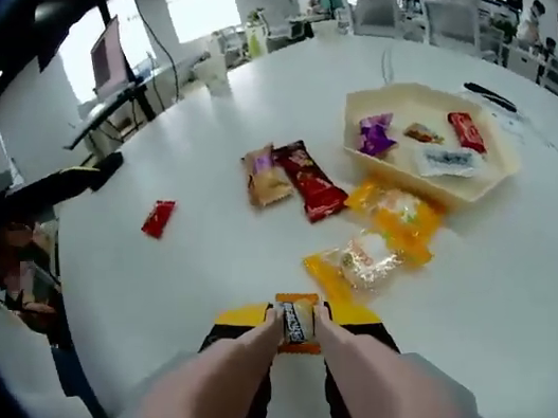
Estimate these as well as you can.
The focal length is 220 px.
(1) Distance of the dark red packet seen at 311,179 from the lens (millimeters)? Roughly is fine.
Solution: ~190 mm
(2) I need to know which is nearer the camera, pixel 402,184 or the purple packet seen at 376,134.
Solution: pixel 402,184
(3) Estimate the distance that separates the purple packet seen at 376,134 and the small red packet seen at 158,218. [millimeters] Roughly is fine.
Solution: ~237 mm
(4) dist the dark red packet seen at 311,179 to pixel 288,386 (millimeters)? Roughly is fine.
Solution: ~161 mm
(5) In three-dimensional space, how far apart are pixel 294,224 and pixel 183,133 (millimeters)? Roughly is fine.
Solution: ~291 mm
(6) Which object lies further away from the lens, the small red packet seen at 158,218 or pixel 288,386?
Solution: the small red packet seen at 158,218
